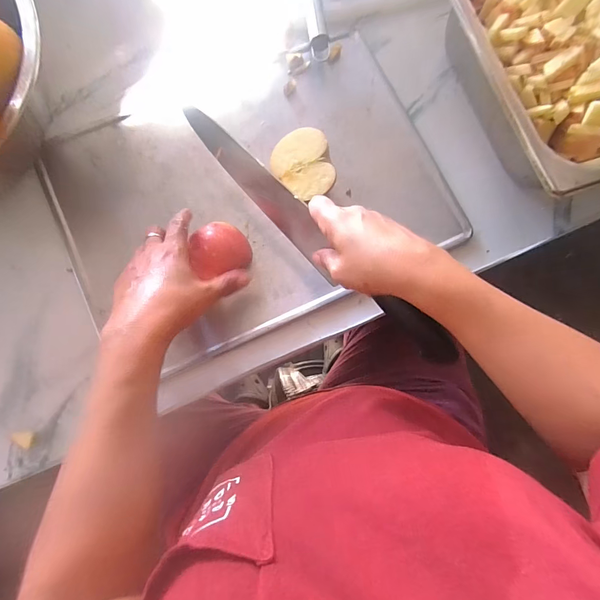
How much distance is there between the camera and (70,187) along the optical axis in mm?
425

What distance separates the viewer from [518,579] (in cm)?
15.0

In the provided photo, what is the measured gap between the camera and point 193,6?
0.526 m

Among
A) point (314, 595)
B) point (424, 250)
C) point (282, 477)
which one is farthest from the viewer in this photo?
point (424, 250)

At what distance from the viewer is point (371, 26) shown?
1.597 feet

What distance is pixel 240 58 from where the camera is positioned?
46.9 centimetres

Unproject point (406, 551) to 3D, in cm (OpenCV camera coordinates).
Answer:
(5.3, 12.5, 17.4)

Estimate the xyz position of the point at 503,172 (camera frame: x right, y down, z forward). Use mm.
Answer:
(254, -160, 439)

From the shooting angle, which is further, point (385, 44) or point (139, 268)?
point (385, 44)

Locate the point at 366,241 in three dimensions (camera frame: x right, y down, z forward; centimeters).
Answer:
(5.2, -4.6, 27.8)

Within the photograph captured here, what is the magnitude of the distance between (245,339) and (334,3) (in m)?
0.479

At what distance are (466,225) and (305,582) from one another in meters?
0.405

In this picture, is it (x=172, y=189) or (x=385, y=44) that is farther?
(x=385, y=44)

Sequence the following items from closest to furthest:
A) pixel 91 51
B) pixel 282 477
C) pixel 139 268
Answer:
pixel 282 477 < pixel 139 268 < pixel 91 51

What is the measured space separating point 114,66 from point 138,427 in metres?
0.455

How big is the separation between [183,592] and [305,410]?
0.567 ft

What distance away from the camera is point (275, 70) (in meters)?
0.470

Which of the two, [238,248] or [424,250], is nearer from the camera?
[424,250]

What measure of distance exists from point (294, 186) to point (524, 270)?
138.6 centimetres

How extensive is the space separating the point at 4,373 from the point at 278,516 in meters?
0.372

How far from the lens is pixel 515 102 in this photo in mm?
366

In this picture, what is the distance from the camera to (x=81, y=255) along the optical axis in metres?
0.414

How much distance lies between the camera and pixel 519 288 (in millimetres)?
1441
